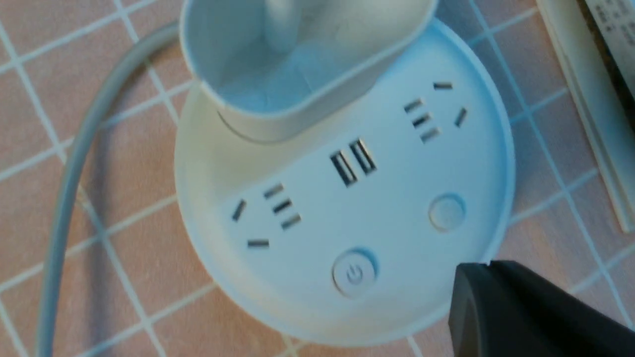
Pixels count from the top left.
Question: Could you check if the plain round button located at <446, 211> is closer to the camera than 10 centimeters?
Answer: nope

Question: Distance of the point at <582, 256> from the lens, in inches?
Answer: about 8.0 inches

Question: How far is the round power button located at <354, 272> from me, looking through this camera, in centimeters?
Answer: about 16.3 centimeters

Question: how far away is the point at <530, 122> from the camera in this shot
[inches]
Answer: about 7.9 inches

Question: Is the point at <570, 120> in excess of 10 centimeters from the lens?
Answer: yep

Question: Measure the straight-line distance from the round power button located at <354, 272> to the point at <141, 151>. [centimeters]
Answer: about 9.8 centimeters

